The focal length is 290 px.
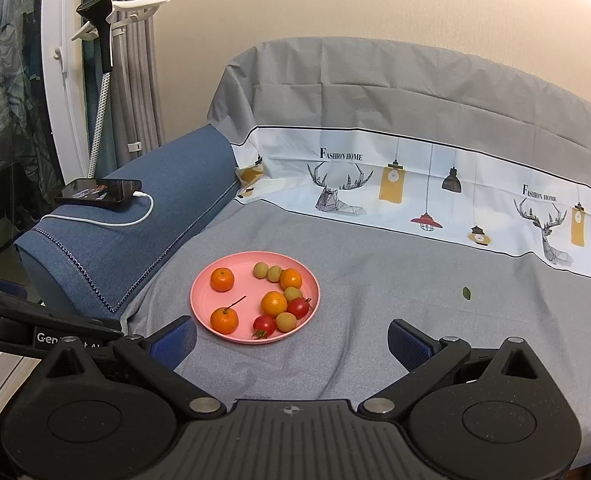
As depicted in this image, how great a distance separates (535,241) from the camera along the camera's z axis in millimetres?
571

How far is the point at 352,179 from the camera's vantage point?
0.772 m

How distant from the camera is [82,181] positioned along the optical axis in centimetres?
43.3

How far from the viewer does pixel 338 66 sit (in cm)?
69.2

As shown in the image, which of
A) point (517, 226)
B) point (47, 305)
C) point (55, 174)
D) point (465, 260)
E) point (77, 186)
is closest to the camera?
point (47, 305)

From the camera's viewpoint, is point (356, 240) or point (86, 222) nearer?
point (86, 222)

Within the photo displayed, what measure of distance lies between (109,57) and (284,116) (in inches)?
22.66

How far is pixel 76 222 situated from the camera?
0.353 m

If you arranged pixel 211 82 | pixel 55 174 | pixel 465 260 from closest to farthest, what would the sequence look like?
1. pixel 465 260
2. pixel 211 82
3. pixel 55 174

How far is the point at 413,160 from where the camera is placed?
0.730m

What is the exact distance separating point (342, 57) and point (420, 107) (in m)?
0.246

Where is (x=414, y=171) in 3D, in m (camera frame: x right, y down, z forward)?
(0.320, -0.186, 0.740)

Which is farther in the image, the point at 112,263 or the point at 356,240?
the point at 356,240

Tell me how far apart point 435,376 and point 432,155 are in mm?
774

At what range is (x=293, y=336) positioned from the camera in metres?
0.403

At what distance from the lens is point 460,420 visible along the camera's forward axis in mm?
46

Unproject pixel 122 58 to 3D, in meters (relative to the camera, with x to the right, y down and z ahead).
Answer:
(-0.536, -0.571, 0.676)

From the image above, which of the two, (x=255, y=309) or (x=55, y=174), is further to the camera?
(x=55, y=174)

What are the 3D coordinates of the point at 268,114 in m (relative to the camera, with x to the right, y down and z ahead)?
(-0.073, -0.347, 0.765)

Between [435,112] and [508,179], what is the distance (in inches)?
11.08

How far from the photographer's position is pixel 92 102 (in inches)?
30.41

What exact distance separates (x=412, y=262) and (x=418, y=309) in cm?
12.8

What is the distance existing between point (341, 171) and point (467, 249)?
0.387 meters
